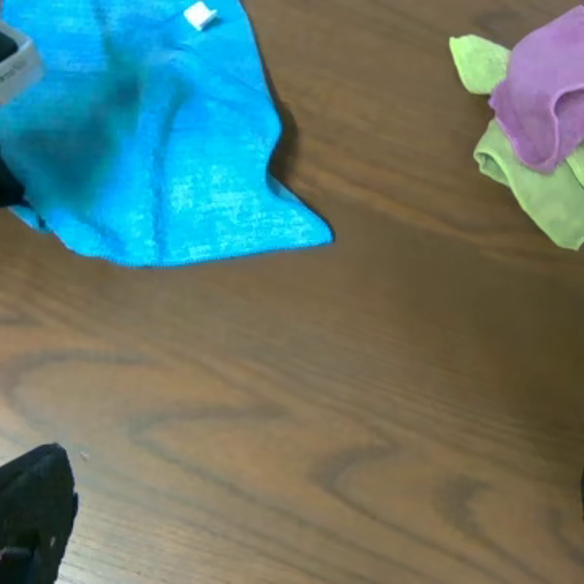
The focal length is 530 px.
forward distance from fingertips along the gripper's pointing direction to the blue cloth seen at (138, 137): 0.379 metres
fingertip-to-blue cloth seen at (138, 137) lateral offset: left by 0.154 metres
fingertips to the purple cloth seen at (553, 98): 0.408 metres
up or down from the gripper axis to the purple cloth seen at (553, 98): up
